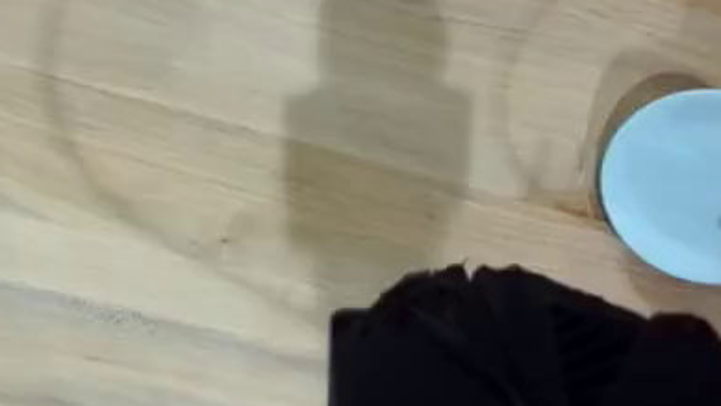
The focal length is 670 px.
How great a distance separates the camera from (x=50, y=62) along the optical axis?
0.39m

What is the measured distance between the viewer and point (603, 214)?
0.45 meters

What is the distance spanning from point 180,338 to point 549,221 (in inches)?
10.12

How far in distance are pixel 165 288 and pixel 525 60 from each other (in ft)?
0.88

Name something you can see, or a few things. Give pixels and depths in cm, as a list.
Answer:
- light blue plate (708, 186): 42.9 cm

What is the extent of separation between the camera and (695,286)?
18.49 inches

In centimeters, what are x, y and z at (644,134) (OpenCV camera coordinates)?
(17.0, -4.1, 42.0)

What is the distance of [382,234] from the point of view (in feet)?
1.45

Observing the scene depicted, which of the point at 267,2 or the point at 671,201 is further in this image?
the point at 671,201

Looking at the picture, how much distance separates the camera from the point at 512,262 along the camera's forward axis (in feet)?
1.49

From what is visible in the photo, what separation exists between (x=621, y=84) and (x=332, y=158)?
0.599 ft

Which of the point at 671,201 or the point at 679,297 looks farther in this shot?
the point at 679,297

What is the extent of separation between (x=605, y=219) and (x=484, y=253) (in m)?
0.08

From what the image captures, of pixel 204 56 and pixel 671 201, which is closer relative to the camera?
pixel 204 56

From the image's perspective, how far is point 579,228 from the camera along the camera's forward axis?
0.45 m

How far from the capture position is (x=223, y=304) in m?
0.44

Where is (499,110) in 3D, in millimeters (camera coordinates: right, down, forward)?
(85, -57, 426)

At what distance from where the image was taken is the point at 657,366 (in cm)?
15.2
